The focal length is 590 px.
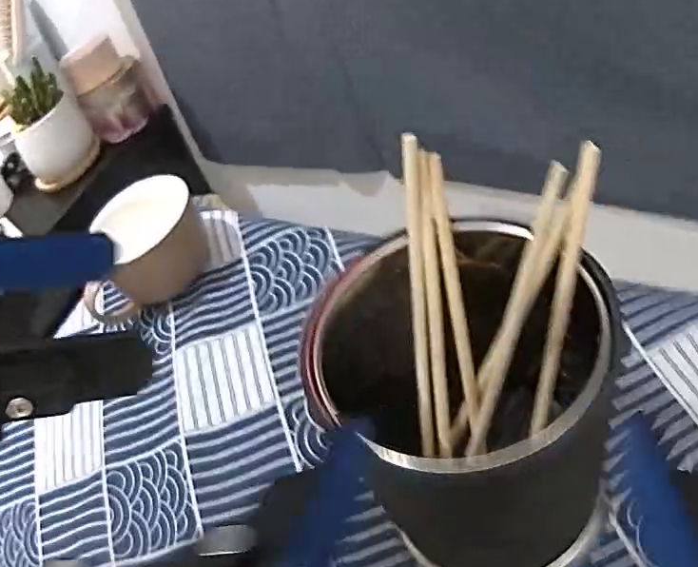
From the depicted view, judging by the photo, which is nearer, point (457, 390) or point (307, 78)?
point (457, 390)

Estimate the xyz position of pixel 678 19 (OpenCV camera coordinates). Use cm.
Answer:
(17.7, -15.2, 26.7)

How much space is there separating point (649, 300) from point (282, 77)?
1.098 feet

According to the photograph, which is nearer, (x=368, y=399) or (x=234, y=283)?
(x=368, y=399)

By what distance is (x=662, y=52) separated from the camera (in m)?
0.289

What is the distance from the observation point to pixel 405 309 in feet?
0.763

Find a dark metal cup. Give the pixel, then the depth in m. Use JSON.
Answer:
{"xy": [488, 467], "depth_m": 0.150}

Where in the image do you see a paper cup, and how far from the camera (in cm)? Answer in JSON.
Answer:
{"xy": [155, 239], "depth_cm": 43.0}

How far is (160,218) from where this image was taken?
1.471 ft

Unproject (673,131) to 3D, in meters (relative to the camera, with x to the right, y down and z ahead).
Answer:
(0.204, -0.099, 0.324)

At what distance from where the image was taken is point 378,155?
0.484m

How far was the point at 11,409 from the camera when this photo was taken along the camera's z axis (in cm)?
12.2

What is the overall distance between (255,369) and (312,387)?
0.750ft

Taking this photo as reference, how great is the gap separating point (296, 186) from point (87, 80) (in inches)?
9.54

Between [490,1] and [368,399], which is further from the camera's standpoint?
[490,1]

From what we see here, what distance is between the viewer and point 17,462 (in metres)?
0.415

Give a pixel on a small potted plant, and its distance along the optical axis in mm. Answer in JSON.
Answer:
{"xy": [46, 125], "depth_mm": 493}

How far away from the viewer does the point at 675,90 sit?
0.302 m

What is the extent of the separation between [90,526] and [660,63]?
1.567ft

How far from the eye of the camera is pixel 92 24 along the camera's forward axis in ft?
1.766
